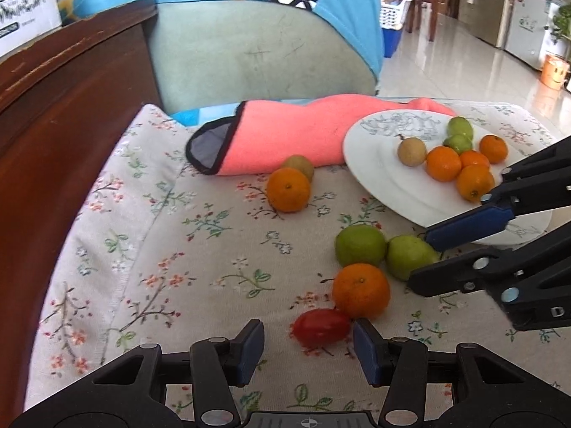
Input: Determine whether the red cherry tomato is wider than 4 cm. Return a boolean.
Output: False
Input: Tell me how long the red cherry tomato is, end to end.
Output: 3.1 cm.
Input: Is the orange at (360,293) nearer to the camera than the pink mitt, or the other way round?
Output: The orange.
